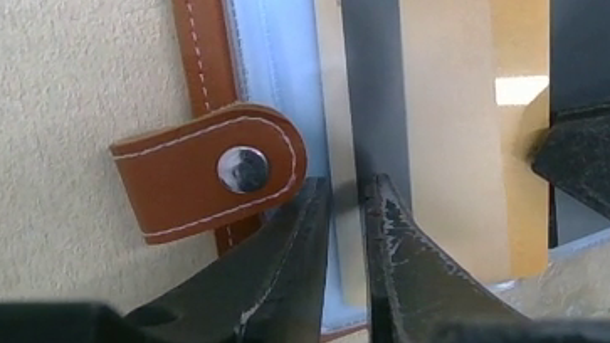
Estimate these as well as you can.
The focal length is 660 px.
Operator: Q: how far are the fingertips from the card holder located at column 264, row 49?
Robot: about 1.4 inches
